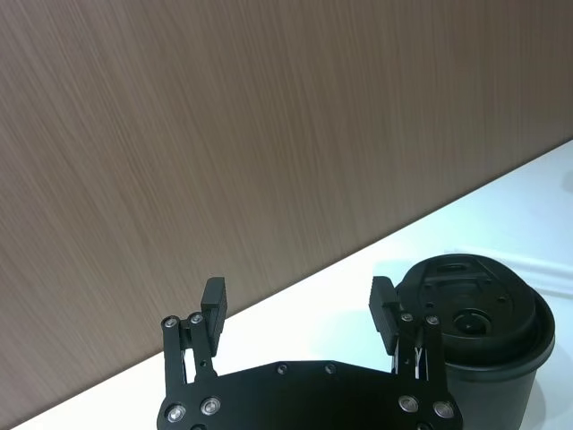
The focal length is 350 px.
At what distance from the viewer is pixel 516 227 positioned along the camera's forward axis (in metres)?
0.426

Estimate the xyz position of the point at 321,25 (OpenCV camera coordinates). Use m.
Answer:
(0.037, -0.196, 0.359)

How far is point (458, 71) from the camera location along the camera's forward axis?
0.453 metres

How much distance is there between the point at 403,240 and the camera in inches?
18.25

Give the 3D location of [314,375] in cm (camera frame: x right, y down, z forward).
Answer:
(1.1, 5.8, 12.8)

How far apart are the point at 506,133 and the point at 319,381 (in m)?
0.548

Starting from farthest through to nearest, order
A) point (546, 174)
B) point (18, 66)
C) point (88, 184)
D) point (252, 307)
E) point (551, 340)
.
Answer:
point (546, 174) > point (252, 307) > point (88, 184) > point (18, 66) > point (551, 340)

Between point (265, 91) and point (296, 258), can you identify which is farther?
point (296, 258)

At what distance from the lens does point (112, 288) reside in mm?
350

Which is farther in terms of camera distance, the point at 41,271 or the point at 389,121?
the point at 389,121

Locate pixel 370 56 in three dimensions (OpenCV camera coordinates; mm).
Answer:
(95, -179, 393)

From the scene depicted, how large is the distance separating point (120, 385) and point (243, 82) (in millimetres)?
335

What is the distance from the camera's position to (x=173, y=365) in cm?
14.4

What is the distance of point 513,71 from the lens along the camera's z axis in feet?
1.618

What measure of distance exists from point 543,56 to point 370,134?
0.317 meters

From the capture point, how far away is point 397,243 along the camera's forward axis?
0.460 metres

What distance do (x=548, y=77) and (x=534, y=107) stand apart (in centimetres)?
4.6

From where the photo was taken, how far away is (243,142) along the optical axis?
1.190 feet

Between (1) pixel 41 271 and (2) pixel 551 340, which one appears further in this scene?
(1) pixel 41 271

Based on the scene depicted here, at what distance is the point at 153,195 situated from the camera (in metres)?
0.341

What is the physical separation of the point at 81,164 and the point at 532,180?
580 millimetres

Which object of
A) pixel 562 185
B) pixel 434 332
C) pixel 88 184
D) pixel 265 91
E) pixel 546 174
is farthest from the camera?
pixel 546 174

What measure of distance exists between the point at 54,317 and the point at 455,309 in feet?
1.147
